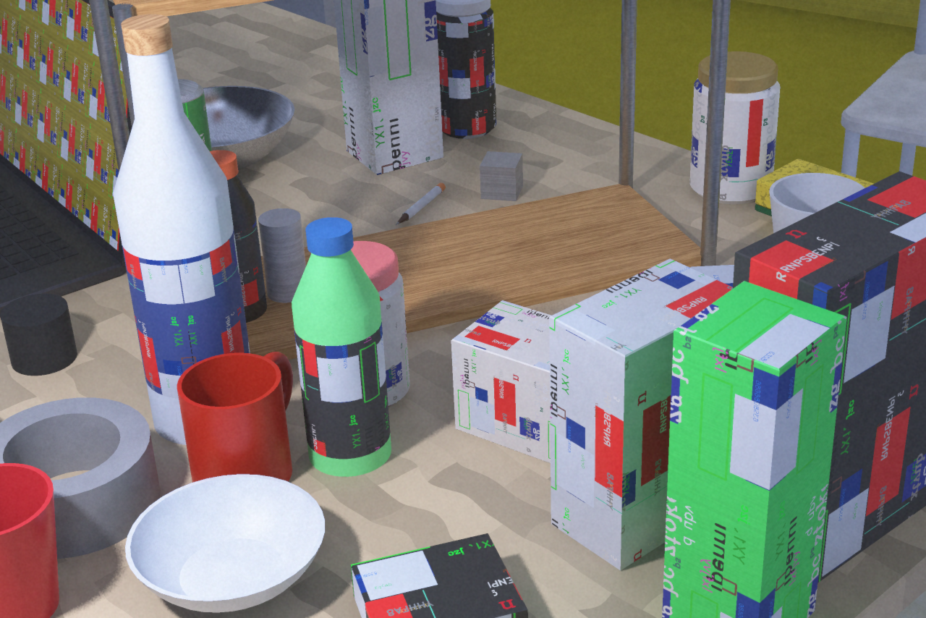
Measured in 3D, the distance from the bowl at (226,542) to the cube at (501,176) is 21.0 inches.
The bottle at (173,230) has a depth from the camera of 37.3 inches.
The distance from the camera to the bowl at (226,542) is 36.7 inches.
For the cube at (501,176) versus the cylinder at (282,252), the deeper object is the cube.
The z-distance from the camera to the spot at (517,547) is 36.3 inches.
